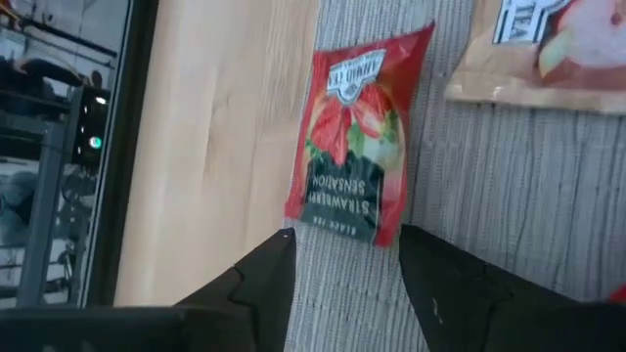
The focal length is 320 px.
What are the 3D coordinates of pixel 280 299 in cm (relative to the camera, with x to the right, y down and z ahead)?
(-0.9, 3.1, 8.0)

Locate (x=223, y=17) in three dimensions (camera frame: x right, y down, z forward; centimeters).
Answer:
(-5.1, -8.9, 17.3)

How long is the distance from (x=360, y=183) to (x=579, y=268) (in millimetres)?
54

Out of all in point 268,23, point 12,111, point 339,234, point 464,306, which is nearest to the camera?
point 464,306

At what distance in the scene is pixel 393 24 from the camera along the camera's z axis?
0.100 meters

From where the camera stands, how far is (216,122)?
166 millimetres

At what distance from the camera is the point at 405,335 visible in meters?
0.090

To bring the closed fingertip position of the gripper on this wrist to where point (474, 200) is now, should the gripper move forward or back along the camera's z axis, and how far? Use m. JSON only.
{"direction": "back", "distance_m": 0.027}

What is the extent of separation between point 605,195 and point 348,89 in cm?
6.9

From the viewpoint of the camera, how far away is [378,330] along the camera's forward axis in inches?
3.70

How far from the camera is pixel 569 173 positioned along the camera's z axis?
0.071m

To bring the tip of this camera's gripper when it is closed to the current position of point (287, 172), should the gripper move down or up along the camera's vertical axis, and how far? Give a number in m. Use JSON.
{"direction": "up", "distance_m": 0.022}

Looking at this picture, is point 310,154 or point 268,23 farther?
point 268,23

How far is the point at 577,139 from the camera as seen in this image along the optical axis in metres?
0.071

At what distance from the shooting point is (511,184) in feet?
0.256

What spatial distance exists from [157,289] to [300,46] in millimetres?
160

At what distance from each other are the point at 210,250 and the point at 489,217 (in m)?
0.126

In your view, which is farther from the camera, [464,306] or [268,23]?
[268,23]

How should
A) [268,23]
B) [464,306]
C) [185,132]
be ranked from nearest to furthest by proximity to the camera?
[464,306] → [268,23] → [185,132]

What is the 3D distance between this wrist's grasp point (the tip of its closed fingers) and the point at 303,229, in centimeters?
1.5

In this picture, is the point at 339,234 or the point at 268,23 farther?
the point at 268,23

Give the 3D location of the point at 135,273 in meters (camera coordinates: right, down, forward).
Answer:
(-0.120, 0.063, 0.209)

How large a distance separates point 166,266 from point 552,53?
197 mm

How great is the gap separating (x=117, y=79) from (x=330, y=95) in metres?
0.228

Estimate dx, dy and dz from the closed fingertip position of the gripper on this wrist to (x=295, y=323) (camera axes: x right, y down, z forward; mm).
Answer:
(-17, 33, 5)

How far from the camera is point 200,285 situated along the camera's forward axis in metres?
0.161

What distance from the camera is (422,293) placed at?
87 millimetres
